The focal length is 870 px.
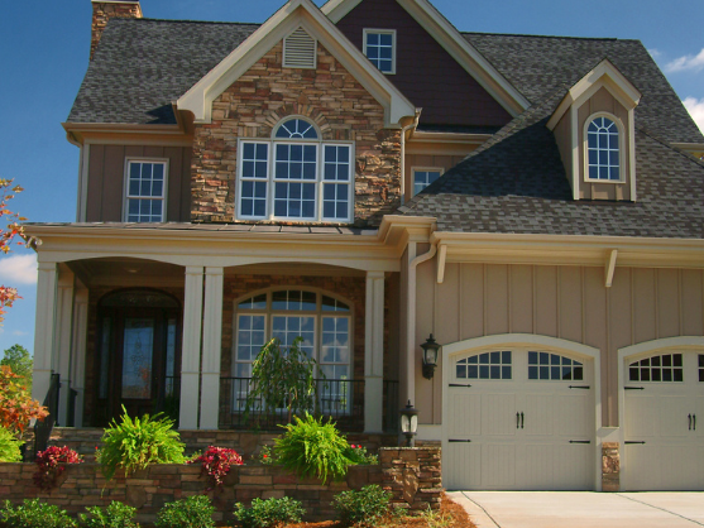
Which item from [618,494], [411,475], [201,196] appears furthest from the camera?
[201,196]

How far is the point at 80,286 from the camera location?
16.8 metres

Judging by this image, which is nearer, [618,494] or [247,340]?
[618,494]

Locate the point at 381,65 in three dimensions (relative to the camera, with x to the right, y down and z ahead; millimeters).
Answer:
(632, -4323, 18788)

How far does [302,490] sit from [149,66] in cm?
1157

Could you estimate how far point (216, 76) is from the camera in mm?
15861

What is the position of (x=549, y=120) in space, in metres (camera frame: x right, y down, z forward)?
(3.68, -2.68, 16.10)

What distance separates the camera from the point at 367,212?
1585 centimetres

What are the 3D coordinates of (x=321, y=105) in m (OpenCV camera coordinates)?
(-0.56, -2.94, 16.06)

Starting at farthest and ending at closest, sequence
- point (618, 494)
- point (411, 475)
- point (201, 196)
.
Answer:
point (201, 196) > point (618, 494) > point (411, 475)

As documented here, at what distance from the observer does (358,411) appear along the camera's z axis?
16.0 meters

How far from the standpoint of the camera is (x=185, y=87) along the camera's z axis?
61.0 ft

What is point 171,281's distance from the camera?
56.3 feet

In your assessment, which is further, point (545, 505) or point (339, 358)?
point (339, 358)

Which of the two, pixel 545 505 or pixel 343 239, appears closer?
pixel 545 505

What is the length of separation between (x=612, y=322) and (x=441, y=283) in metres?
2.78

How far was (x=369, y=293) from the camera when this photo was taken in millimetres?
14708

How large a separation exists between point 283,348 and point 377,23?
763cm

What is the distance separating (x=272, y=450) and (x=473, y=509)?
274cm

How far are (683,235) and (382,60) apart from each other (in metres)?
8.06

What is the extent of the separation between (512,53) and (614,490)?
11.4 metres

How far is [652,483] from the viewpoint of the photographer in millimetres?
13380

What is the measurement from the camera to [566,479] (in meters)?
13.3
